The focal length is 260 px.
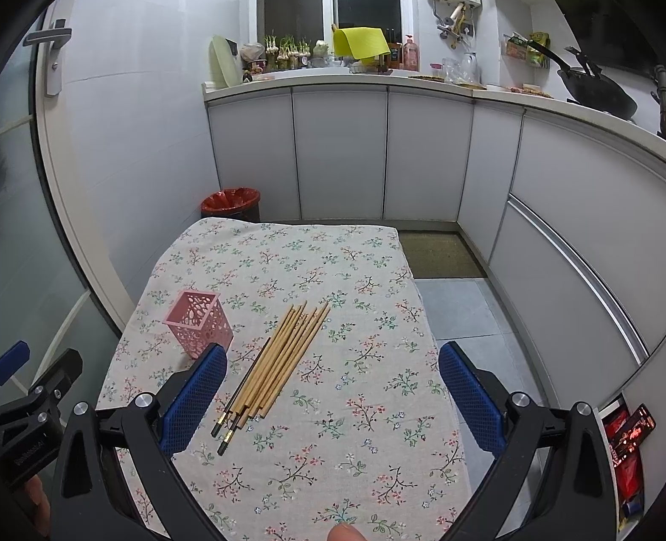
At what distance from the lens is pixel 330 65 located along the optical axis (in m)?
1.249

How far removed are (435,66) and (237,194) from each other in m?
1.364

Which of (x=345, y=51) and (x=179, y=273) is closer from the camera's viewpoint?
(x=179, y=273)

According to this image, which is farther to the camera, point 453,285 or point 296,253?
point 453,285

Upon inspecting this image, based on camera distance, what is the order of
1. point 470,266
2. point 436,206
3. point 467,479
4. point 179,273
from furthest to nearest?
point 436,206, point 470,266, point 179,273, point 467,479

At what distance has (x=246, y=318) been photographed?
1.533ft

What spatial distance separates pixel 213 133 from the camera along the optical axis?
989 millimetres

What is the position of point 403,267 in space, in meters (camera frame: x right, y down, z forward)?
(0.156, -0.008, 0.571)

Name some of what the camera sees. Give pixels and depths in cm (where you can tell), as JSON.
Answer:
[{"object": "floral-clothed table", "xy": [358, 267], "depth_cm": 57.5}, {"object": "chopsticks", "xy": [276, 359], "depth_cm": 39.2}, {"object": "red-lined bin", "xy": [231, 203]}]

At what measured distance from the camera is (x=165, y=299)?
0.497 metres

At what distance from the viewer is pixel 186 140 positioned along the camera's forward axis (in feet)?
2.693

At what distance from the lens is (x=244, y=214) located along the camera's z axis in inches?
37.82

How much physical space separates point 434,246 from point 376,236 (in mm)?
663

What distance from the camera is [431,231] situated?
1290 mm

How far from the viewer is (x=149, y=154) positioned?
61.9 centimetres

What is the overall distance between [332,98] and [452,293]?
927 mm

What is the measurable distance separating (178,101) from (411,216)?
116.3 centimetres

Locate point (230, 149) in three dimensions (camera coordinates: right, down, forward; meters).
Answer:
(-0.468, -0.552, 1.043)
